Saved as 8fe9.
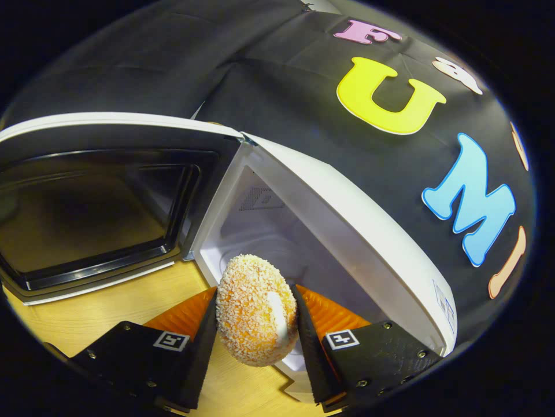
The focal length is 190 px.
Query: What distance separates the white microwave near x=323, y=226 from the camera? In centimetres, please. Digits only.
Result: 13.2
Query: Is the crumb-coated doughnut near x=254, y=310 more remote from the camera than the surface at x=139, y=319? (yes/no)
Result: no
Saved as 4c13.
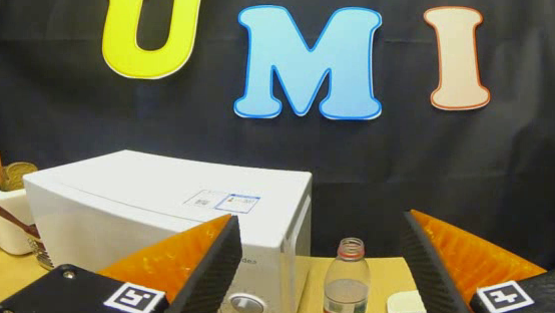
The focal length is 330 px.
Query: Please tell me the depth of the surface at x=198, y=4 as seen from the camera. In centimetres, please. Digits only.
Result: 74.5
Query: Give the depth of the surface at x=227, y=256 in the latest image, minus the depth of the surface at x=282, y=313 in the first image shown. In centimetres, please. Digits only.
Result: 3.9
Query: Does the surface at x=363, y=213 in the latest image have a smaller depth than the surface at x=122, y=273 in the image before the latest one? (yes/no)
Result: no
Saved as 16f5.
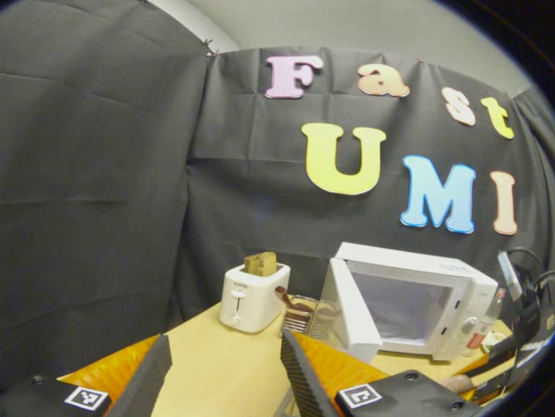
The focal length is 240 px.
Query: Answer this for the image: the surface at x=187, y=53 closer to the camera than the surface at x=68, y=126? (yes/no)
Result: no
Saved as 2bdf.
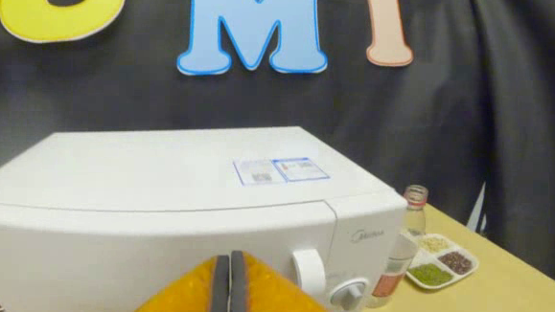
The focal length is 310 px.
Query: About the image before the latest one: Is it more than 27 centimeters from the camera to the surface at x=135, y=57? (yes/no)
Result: yes
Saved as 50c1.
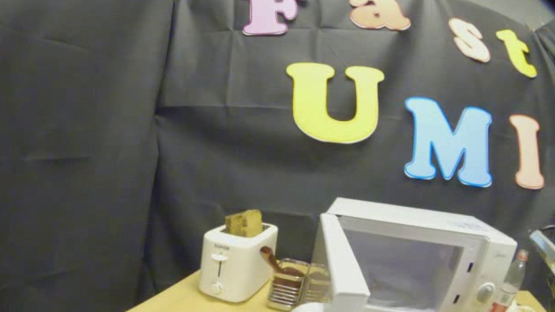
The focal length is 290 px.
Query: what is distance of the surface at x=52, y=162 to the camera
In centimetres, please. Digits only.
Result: 57.8
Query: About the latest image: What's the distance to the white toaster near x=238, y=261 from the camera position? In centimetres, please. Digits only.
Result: 57.4
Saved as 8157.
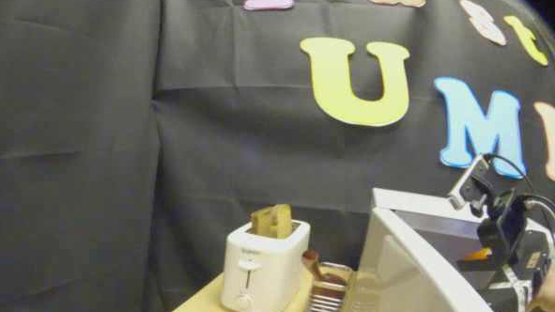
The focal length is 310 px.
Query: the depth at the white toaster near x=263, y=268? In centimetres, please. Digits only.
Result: 50.0
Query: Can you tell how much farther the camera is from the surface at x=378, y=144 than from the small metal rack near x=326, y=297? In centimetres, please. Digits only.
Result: 39.9
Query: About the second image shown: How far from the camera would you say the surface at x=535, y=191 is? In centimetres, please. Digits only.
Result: 66.2
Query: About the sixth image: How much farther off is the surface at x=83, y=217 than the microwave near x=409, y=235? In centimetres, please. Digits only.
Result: 27.2
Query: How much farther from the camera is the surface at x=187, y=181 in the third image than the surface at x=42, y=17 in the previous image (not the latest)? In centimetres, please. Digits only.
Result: 50.8
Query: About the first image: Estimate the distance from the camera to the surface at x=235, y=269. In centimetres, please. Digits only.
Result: 12.1
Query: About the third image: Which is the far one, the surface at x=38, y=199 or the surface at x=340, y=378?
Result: surface at x=38, y=199
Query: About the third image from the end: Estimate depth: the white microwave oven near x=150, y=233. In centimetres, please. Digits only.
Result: 19.8
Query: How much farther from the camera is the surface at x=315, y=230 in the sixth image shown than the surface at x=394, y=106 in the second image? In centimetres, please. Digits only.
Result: 17.5
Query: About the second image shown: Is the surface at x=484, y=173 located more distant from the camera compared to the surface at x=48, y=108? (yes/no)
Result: no
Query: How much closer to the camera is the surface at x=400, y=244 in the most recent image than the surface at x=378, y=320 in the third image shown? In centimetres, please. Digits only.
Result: 17.0
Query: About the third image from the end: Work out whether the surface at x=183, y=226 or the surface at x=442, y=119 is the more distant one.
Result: surface at x=442, y=119
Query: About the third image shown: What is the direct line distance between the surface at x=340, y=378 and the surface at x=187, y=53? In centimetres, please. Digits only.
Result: 137.9
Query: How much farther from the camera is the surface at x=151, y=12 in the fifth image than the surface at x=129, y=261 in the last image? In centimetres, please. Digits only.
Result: 23.3
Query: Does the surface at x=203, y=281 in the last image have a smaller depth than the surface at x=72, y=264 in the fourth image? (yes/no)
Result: no
